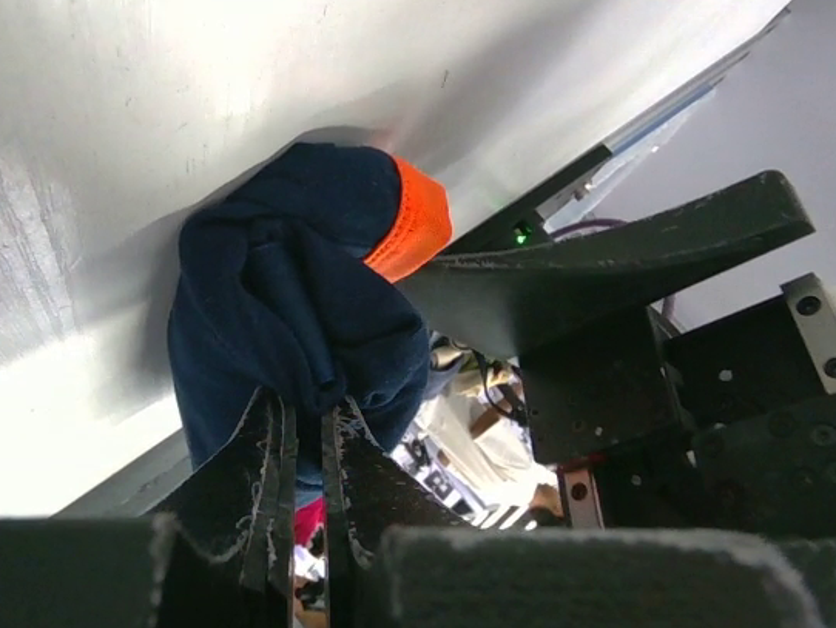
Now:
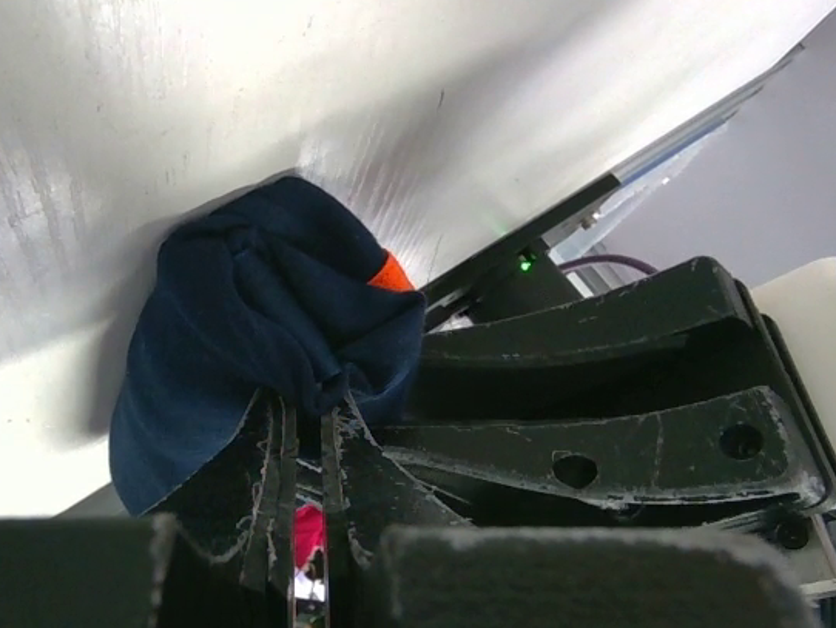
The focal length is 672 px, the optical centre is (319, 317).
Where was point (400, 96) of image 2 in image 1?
[407, 78]
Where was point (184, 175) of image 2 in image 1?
[203, 163]
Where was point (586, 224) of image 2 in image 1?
[579, 195]
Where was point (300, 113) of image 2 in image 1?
[312, 99]
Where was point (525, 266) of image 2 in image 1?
[521, 239]
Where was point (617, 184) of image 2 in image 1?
[609, 154]
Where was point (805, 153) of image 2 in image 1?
[793, 118]
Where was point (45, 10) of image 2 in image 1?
[82, 10]
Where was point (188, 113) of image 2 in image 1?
[210, 103]
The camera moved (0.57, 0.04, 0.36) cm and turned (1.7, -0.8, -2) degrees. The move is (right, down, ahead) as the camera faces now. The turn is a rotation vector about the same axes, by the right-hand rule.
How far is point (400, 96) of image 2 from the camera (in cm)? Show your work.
Match in image 1: (407, 78)
Lens distortion: small
With the camera's turn undone = (407, 78) rotated by (-1.7, 0.8, 2) degrees = (424, 103)
Parallax in x = 424 - 400 = 24 px
Pixels from centre = 424 - 319 = 105 px
Depth = (focal length * move right - pixels from centre * move ahead) / parallax = (672 * 0.57 - 105 * 0.36) / 24 = (383.04 - 37.8) / 24 = 345.24 / 24 = 14.4 cm
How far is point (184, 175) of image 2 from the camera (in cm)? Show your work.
Match in image 1: (203, 163)
Lens distortion: small
With the camera's turn undone = (203, 163) rotated by (-1.7, 0.8, 2) degrees = (218, 180)
Parallax in x = 218 - 184 = 34 px
Pixels from centre = 218 - 319 = -101 px
Depth = (focal length * move right - pixels from centre * move ahead) / parallax = (672 * 0.57 - (-101) * 0.36) / 34 = (383.04 - (-36.36)) / 34 = 419.4 / 34 = 12.3 cm
